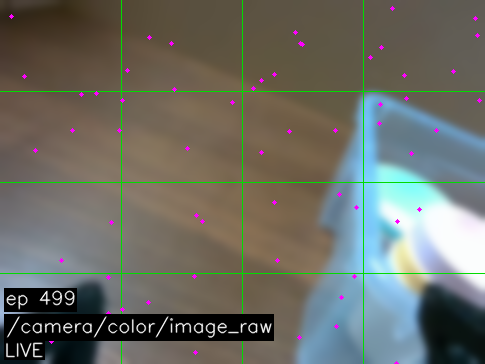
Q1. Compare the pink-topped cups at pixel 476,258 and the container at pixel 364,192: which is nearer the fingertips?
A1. the container

